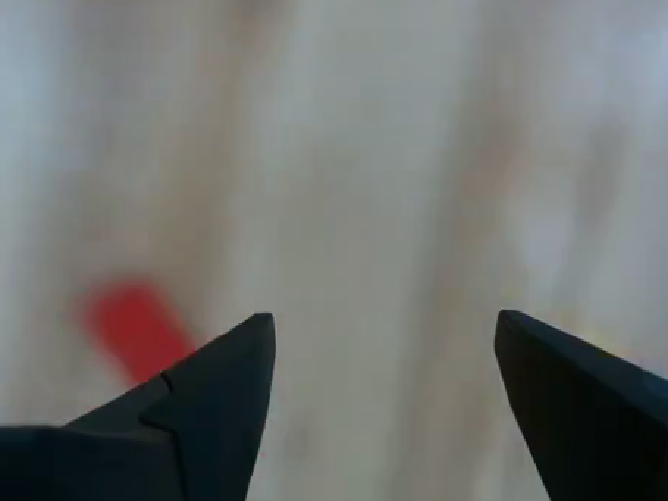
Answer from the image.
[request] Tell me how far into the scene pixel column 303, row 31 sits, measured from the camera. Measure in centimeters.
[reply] 19.5 centimeters
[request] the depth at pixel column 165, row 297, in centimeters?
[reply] 19.5 centimeters
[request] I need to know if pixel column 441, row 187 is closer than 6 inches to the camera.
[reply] no
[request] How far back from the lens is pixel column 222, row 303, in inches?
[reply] 8.0 inches
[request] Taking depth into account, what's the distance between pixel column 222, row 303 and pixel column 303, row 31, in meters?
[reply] 0.118 meters
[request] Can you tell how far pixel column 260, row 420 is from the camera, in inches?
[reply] 3.7 inches
